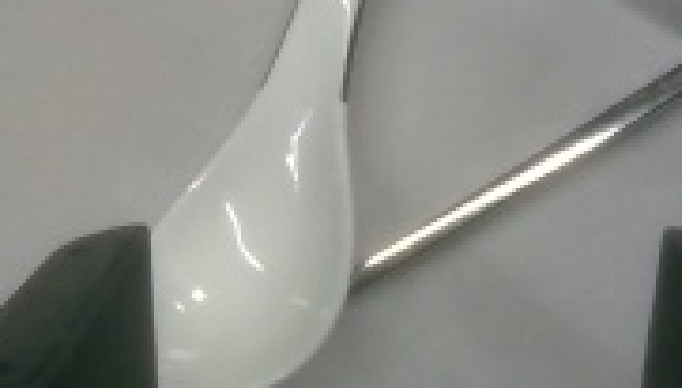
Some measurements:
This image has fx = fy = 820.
**Which sits in front relative to the camera, pixel [156, 220] or pixel [280, 318]?**
Pixel [280, 318]

**distance pixel [604, 16] and the glossy white ceramic spoon at pixel [284, 197]
A rough figure will do.**
0.08m

**How much distance separates the camera from the glossy white ceramic spoon at pixel [284, 197]? A rough figure will do.**
0.16m

**Determine whether pixel [303, 295] is positioned at a distance of less than 0.07m from the camera. Write 1 for yes and 0 for no.**
0

**What's the depth to pixel [589, 190]? A rough figure will do.**
0.17m

**What margin of depth does pixel [604, 16] have over pixel [175, 265]? A rough figure will do.**
0.03m

**Can you tell how far pixel [65, 190] is from the camera? A rough figure will do.**
0.18m

**Give the 3D distance separating pixel [65, 190] and pixel [280, 318]. A rough figure will do.**
0.06m

